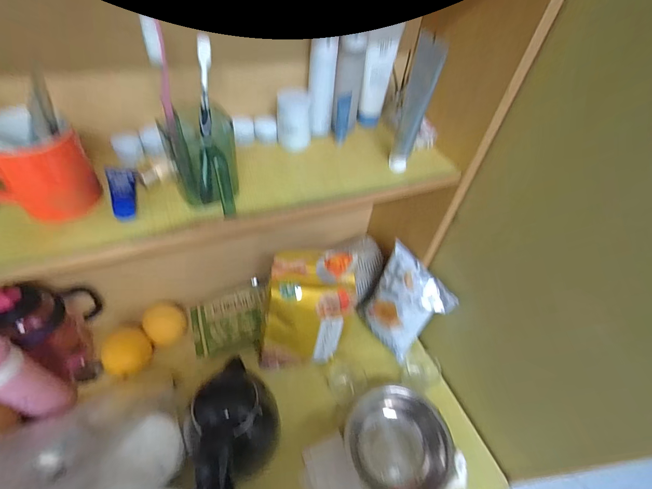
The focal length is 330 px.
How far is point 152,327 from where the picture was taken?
70.6cm

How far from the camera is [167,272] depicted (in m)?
0.83

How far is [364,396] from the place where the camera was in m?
0.67

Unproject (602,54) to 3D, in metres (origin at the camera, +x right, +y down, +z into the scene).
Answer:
(0.338, -0.232, 0.404)

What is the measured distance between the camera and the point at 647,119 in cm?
33.3

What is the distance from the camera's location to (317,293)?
63.3 centimetres

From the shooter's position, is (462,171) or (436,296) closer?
(462,171)

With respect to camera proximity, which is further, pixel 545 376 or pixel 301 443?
pixel 301 443

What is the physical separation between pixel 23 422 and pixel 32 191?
18.24 inches

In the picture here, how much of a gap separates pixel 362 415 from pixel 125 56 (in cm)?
70.9

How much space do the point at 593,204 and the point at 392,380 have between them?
52.3 centimetres

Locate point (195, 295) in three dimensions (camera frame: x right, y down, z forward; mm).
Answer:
(-332, 130, 840)

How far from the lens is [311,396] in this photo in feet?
2.21

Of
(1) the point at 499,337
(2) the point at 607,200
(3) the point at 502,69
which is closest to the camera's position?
(2) the point at 607,200

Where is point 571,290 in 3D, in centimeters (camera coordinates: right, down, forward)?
(32.7, 6.2, 44.0)

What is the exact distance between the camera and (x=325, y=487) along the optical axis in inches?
23.70

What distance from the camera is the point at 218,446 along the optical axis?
0.46m

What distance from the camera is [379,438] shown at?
0.65 meters

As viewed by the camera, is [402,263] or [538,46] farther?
[402,263]

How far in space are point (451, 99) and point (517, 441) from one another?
604mm

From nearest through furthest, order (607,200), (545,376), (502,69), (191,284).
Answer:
1. (607,200)
2. (502,69)
3. (545,376)
4. (191,284)

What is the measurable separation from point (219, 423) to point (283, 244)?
457 millimetres

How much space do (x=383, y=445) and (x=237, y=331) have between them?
1.261 feet
